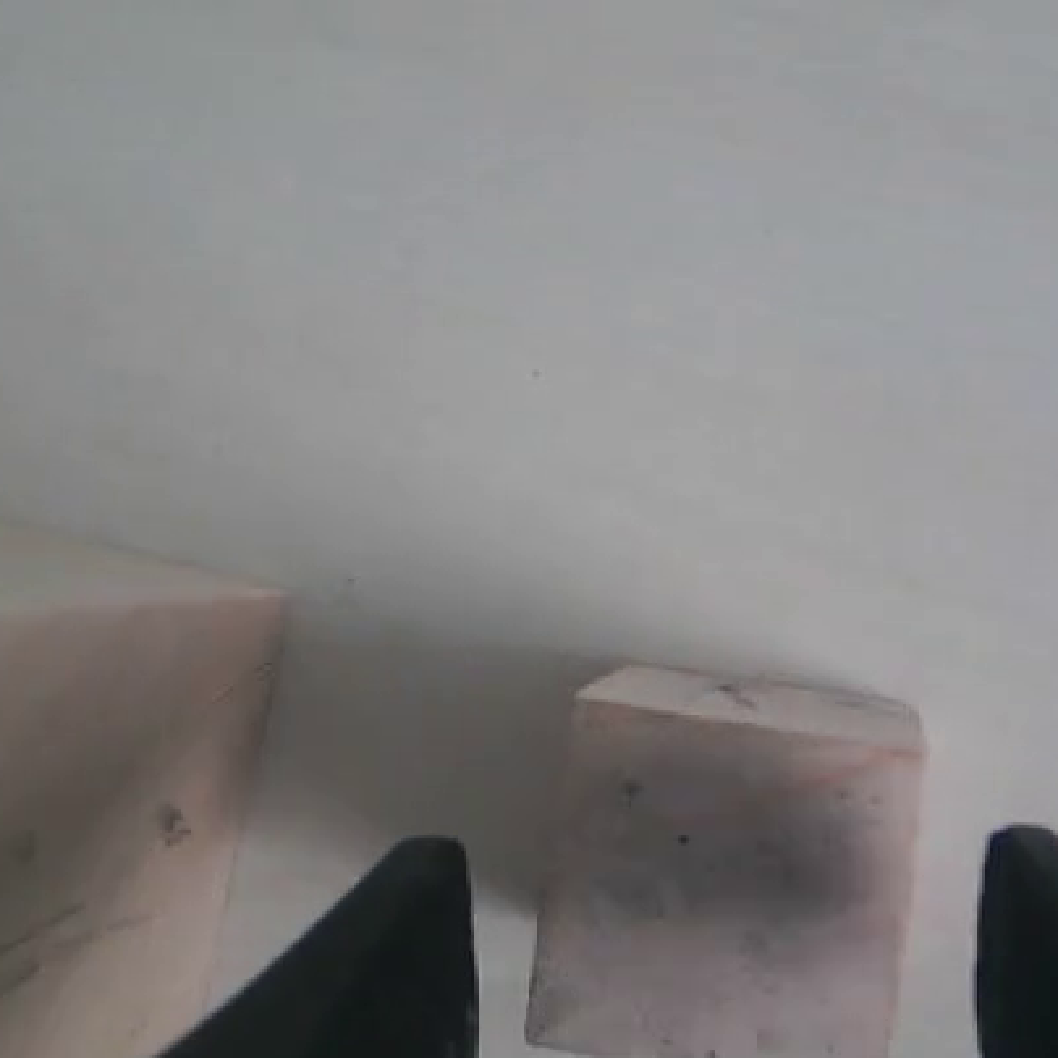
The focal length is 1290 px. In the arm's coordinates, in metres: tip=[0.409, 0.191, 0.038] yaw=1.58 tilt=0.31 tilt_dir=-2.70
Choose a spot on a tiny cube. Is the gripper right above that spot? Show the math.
Tiny cube: pixel (721, 896)
Going straight down, the gripper lands at: (748, 864)
Gap right in the picture ≈ -0.003 m
Gap up in the picture ≈ -0.004 m
Picture right, in the arm's axes = (cos(yaw), sin(yaw)) = (cos(1.58), sin(1.58)) = (-0.009, 1.000)
Picture up, in the arm's axes = (-sin(yaw), cos(yaw)) = (-1.000, -0.009)
Move = gap right × picture right + gap up × picture up = -0.003 × (-0.009, 1.000) + (-0.004) × (-1.000, -0.009) = (0.004, -0.003) m
New position = tip + move = (0.409, 0.191) + (0.004, -0.003) = (0.413, 0.188) m
Distance to move = √(0.004² + (-0.003)²) = 0.005 m
Lined up (within 0.02 m)? 0.005 < 0.02, so yes
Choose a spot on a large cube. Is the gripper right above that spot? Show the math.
Large cube: pixel (35, 831)
Going straight down, the gripper lands at: (748, 864)
Gap right in the picture ≈ -0.080 m
Gap up in the picture ≈ 0.001 m
Picture right, in the arm's axes = (cos(yaw), sin(yaw)) = (cos(1.58), sin(1.58)) = (-0.009, 1.000)
Picture up, in the arm's axes = (-sin(yaw), cos(yaw)) = (-1.000, -0.009)
Move = gap right × picture right + gap up × picture up = -0.080 × (-0.009, 1.000) + 0.001 × (-1.000, -0.009) = (0.000, -0.080) m
New position = tip + move = (0.409, 0.191) + (0.000, -0.080) = (0.409, 0.111) m
Distance to move = √(0.000² + (-0.080)²) = 0.080 m
Lined up (within 0.02 m)? 0.080 ≥ 0.02, so no
